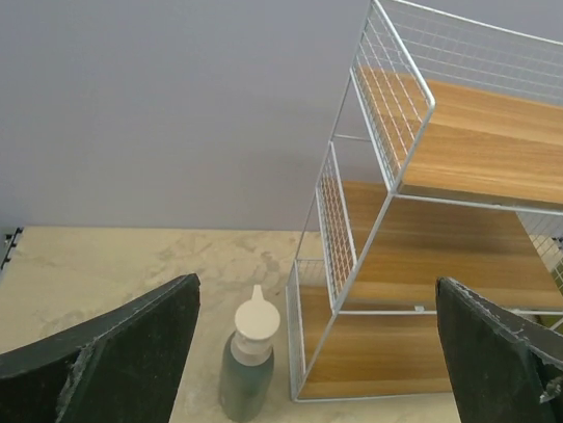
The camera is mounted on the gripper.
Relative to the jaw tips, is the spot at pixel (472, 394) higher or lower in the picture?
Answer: In the picture, the spot at pixel (472, 394) appears lower than the jaw tips.
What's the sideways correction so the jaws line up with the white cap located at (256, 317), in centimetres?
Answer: 7.7 cm left.
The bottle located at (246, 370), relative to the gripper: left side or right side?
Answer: Going by the photo, left.
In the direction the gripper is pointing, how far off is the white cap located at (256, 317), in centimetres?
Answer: The white cap located at (256, 317): 12.5 cm.
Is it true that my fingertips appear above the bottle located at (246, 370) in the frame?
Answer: Yes.
